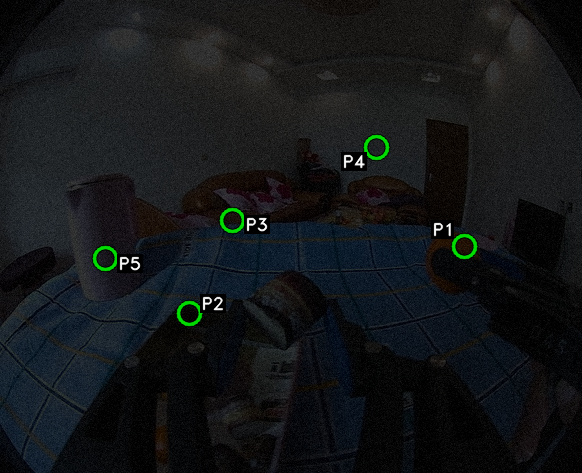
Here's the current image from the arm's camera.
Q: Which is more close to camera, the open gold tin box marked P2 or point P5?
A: the open gold tin box marked P2
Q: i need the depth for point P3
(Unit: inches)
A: 79.4 in
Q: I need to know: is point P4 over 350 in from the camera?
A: no
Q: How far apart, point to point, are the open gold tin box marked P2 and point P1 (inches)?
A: 11.2 in
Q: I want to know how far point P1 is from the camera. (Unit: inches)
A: 4.5 in
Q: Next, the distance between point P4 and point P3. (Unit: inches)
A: 127.2 in
